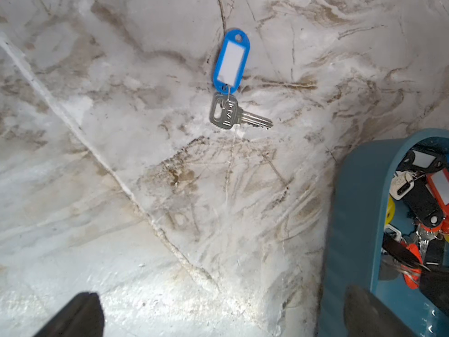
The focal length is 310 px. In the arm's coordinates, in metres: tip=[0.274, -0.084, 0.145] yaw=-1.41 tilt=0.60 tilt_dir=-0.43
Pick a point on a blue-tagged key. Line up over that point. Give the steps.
Blue-tagged key: at (236, 44)
Where the gripper would land: (159, 210)
Gap right in the picture ≈ 0.056 m
Gap up in the picture ≈ 0.114 m
Picture right, in the arm's axes = (cos(yaw), sin(yaw)) = (cos(-1.41), sin(-1.41)) = (0.160, -0.987)
Picture up, in the arm's axes = (-sin(yaw), cos(yaw)) = (0.987, 0.160)
Move = gap right * picture right + gap up * picture up = 0.056 * (0.160, -0.987) + 0.114 * (0.987, 0.160) = (0.121, -0.037) m
Goal = tip + move = (0.274, -0.084) + (0.121, -0.037) = (0.395, -0.121) m
Distance to move = sqrt(0.121^2 + (-0.037)^2) = 0.127 m
Lined up before moving (within 0.02 m)? 0.127 >= 0.02, so no
